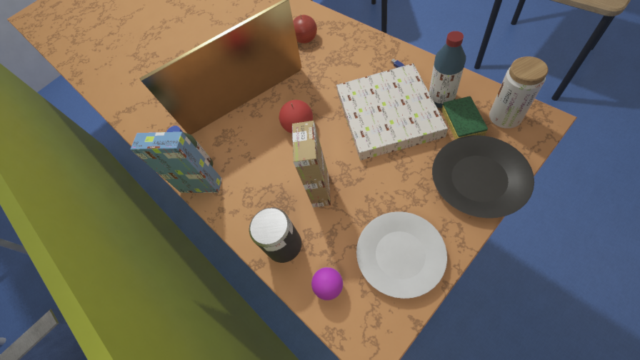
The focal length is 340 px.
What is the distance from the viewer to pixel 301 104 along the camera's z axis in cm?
76.5

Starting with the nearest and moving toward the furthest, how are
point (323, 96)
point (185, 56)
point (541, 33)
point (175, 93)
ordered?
1. point (185, 56)
2. point (175, 93)
3. point (323, 96)
4. point (541, 33)

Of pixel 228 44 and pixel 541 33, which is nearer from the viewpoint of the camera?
pixel 228 44

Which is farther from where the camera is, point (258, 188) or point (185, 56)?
point (258, 188)

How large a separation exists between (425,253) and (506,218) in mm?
885

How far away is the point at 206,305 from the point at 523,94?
82.7 cm

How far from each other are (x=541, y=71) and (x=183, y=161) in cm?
68.4

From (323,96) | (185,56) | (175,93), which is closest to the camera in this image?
(185,56)

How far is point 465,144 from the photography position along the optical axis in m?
0.712

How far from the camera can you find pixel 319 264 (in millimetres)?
654

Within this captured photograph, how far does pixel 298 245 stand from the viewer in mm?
654

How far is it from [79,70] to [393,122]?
39.52 inches

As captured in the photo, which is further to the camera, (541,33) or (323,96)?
(541,33)

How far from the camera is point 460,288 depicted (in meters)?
1.236

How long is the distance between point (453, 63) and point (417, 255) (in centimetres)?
38.4

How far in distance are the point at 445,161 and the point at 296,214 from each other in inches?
12.94

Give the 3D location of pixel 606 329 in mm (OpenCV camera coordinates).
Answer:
(939, 490, 1108)

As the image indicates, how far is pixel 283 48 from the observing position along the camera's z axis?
2.662 ft

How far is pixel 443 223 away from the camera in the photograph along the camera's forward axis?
65.4 cm

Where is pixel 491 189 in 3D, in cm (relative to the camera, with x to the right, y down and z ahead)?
(33.9, 1.9, 66.7)

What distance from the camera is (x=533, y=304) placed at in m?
1.176

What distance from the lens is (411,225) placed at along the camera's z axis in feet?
2.137

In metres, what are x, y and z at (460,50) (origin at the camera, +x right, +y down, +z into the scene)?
(0.275, -0.254, 0.663)
